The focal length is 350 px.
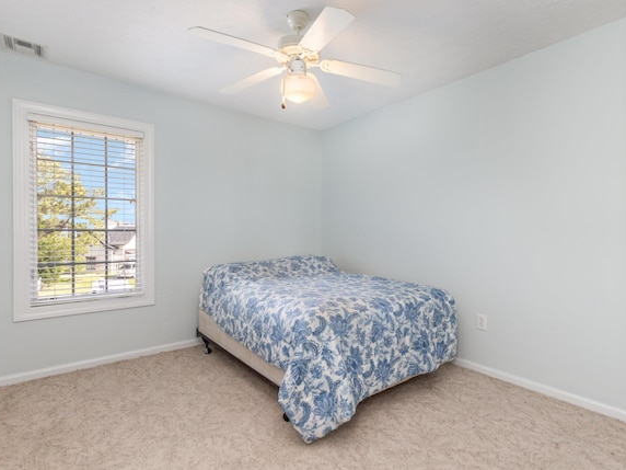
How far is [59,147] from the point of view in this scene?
2.81 m

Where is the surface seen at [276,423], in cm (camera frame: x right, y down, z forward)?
(-22, 112, 208)

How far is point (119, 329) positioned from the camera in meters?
3.05

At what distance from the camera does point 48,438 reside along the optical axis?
1.93m

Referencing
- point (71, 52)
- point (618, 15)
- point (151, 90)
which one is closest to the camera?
point (618, 15)

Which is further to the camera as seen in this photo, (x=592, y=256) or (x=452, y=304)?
(x=452, y=304)

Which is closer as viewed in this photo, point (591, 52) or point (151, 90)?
point (591, 52)

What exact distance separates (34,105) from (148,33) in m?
1.15

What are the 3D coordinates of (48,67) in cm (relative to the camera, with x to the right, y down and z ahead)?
(-202, -128, 271)

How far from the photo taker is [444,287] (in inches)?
118

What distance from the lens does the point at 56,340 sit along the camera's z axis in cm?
277

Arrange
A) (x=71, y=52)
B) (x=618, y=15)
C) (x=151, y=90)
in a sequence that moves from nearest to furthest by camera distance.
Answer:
(x=618, y=15), (x=71, y=52), (x=151, y=90)

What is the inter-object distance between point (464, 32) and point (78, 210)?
3.16 meters

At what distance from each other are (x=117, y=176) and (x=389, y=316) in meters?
2.56

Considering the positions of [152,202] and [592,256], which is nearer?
[592,256]

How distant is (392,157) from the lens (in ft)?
11.4

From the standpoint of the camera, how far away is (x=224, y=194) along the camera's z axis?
3.62m

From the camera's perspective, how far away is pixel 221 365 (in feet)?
9.69

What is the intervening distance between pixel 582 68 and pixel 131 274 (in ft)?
12.4

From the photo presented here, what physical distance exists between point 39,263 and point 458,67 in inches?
140

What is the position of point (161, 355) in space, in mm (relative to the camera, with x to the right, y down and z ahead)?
(-1360, 1083, 3164)

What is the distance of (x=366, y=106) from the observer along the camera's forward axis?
11.6 feet

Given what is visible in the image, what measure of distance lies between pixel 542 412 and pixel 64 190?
379 cm
